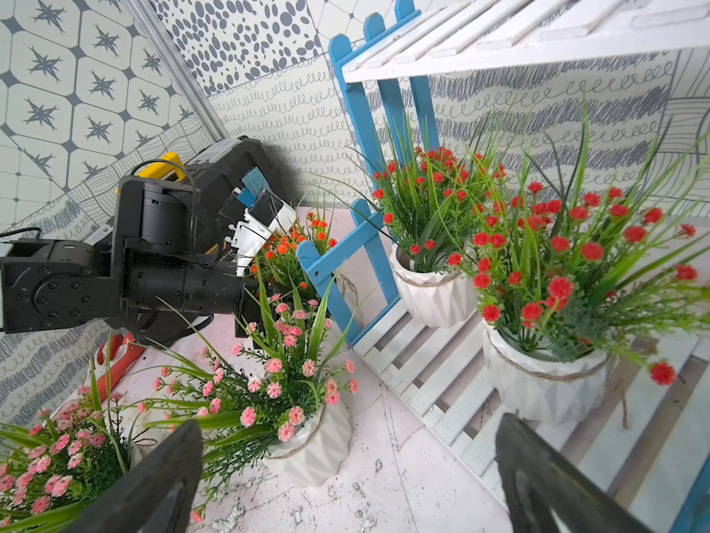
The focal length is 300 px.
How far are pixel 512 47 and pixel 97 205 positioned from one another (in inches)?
28.78

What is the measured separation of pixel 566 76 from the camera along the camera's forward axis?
34.9 centimetres

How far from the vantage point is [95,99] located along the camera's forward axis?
557mm

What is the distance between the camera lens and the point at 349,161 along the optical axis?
0.602 meters

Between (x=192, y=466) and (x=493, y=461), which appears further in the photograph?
(x=493, y=461)

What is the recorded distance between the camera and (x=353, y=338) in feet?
1.268

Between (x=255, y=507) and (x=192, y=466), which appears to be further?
(x=255, y=507)

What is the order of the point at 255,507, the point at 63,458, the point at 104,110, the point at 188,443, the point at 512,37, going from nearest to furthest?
1. the point at 188,443
2. the point at 512,37
3. the point at 63,458
4. the point at 255,507
5. the point at 104,110

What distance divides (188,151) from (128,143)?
0.124 meters

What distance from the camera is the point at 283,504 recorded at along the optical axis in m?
0.303

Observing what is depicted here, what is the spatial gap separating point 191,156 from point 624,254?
80.9cm

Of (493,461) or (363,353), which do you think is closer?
(493,461)

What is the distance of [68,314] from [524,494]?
32.4 cm

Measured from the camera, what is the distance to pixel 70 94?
0.528m

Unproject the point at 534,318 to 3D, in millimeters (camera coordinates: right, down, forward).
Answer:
(94, 25, 162)

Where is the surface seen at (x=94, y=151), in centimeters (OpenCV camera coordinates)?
(-50.7, -20.8, 56.5)

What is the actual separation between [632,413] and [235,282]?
14.42 inches

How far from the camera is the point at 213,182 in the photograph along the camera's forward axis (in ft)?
1.791

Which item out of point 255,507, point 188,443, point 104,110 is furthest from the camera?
point 104,110

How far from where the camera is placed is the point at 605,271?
0.583 feet

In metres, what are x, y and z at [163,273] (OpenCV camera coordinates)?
(-0.189, 0.006, 0.291)

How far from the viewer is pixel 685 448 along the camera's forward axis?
225 mm

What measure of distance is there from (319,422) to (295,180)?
1.894 ft
